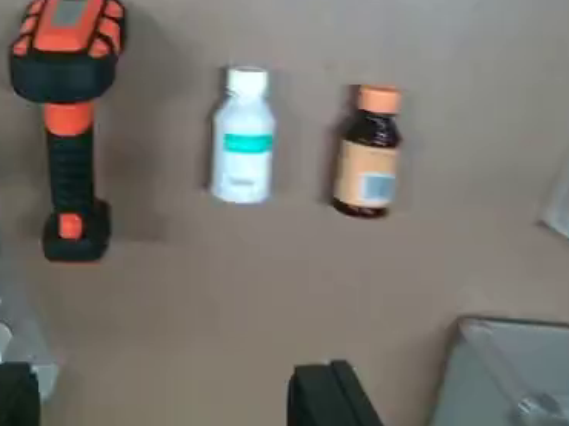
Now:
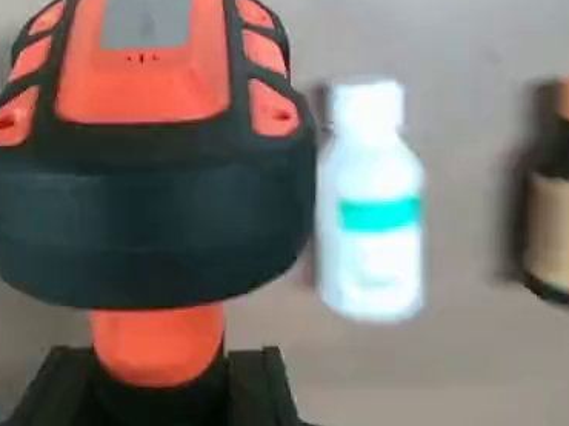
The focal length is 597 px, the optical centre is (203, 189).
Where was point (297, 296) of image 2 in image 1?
[195, 192]
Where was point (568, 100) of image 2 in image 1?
[359, 96]
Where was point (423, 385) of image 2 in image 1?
[272, 261]
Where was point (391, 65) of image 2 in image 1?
[270, 61]
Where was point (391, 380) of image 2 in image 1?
[253, 255]
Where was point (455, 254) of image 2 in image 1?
[298, 180]
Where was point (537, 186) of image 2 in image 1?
[343, 144]
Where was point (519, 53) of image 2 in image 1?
[344, 66]
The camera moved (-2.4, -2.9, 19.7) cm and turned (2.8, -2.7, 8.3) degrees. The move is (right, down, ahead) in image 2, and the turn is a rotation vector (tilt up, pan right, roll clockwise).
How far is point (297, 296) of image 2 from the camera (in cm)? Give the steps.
In image 1: (195, 192)
Lens distortion: small
Corrected for the turn = (195, 192) rotated by (-2.8, 2.7, -8.3) degrees = (226, 220)
Disparity in y = 220 - 296 = -76 px
Pixels from centre = 220 - 189 = 31 px
Depth = (focal length * move down - pixels from centre * move ahead) / disparity = (597 * (-2.9) - 31 * 19.7) / (-76) = (-1731.3 - 610.7) / (-76) = -2342 / (-76) = 30.8 cm
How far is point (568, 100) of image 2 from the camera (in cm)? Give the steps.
In image 1: (359, 96)
Lens distortion: small
Corrected for the turn = (359, 96) rotated by (-2.8, 2.7, -8.3) degrees = (375, 101)
Disparity in x = 375 - 568 = -193 px
Pixels from centre = 375 - 203 = 172 px
Depth = (focal length * move right - pixels from centre * move ahead) / disparity = (597 * (-2.4) - 172 * 19.7) / (-193) = (-1432.8 - 3388.4) / (-193) = -4821.2 / (-193) = 25.0 cm
